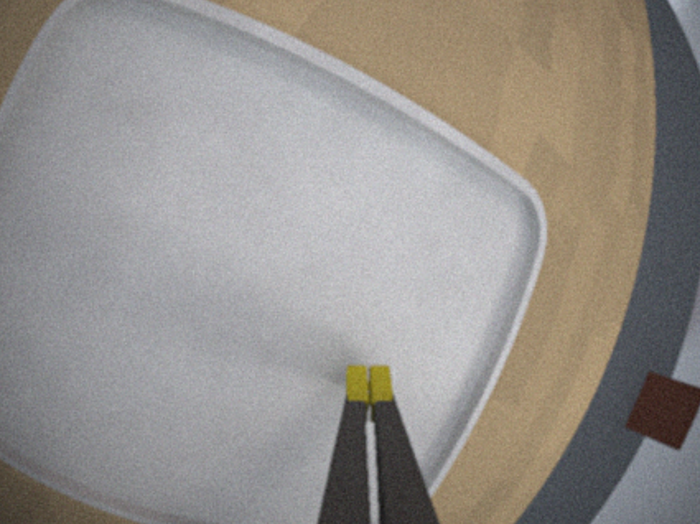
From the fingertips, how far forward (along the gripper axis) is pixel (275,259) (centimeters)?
0.8cm
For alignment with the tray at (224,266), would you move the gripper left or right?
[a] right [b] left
[b]
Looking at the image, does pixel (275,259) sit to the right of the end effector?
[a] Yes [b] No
[b]
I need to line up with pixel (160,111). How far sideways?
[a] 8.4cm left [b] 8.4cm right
[a]
